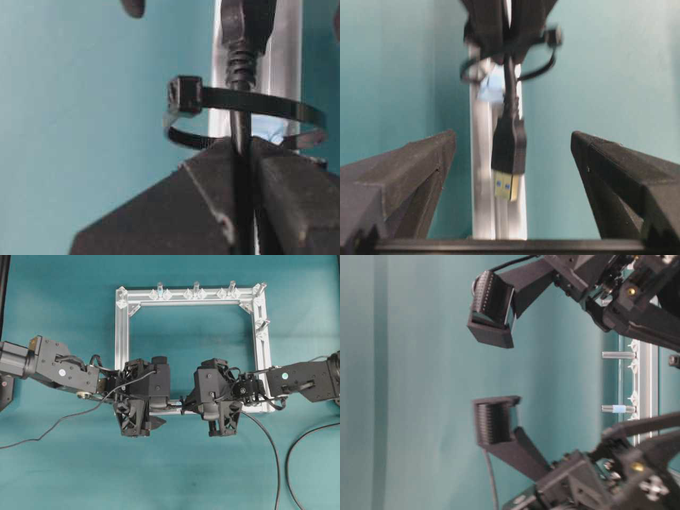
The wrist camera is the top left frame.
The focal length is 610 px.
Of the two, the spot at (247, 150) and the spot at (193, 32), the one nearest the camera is the spot at (247, 150).
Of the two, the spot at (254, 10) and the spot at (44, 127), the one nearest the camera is the spot at (254, 10).
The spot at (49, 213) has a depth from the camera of twenty-three centimetres.
